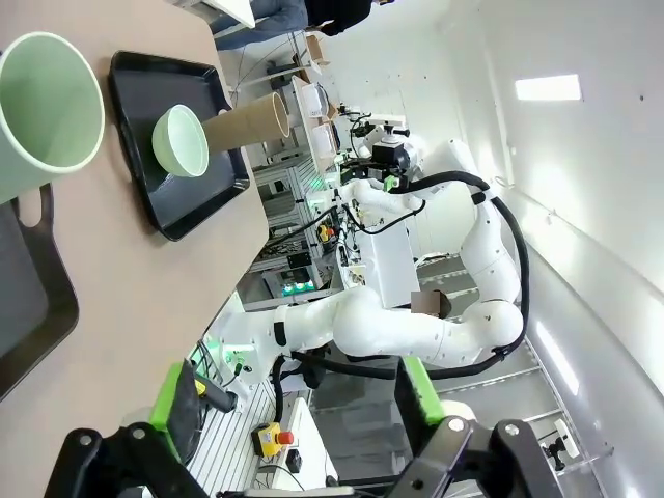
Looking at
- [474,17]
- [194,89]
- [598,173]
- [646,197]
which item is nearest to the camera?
[194,89]

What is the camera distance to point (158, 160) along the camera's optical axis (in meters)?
0.50

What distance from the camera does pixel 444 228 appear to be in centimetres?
518.1

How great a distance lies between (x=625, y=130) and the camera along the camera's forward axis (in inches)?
78.02

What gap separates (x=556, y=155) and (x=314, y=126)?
7.600 ft

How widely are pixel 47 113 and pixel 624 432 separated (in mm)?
3765

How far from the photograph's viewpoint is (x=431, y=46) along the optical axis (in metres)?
4.21

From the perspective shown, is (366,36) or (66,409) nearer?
(66,409)

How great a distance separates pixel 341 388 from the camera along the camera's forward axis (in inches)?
161.06

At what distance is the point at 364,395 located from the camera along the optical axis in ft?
12.90

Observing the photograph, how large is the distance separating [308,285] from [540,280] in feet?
8.19

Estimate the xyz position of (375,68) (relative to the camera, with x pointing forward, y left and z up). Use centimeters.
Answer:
(439.6, -65.8, 241.3)

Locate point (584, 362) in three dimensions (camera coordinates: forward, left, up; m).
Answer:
(2.864, -2.462, -0.995)

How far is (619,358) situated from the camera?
2.36 m

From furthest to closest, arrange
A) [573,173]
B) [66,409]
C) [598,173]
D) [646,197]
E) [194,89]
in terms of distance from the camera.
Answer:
[573,173] > [598,173] > [646,197] > [194,89] > [66,409]

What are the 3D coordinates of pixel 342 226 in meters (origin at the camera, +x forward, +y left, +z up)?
(2.645, -0.135, 0.215)

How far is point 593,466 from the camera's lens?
2.53 m

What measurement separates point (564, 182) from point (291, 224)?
97.95 inches

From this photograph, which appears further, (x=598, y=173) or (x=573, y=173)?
(x=573, y=173)

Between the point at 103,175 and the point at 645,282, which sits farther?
the point at 645,282

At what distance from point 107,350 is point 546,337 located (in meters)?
4.07

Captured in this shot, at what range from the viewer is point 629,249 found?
2.19m

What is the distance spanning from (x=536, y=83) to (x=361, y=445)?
3881 millimetres
